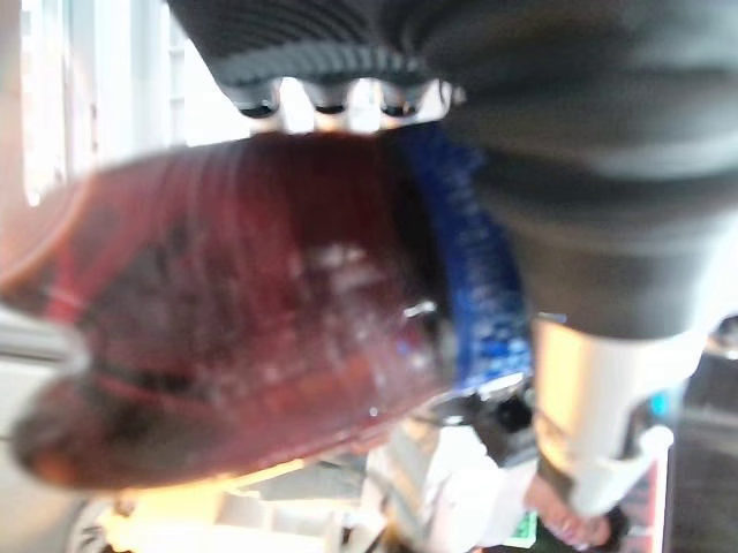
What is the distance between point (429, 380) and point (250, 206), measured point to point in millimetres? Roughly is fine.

57 millimeters

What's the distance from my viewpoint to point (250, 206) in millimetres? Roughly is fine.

80 millimeters

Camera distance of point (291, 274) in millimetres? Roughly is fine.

79 millimeters

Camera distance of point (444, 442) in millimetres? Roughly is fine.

218 millimeters

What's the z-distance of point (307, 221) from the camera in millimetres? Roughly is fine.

79 millimeters

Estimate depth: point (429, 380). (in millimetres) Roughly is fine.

86 millimeters

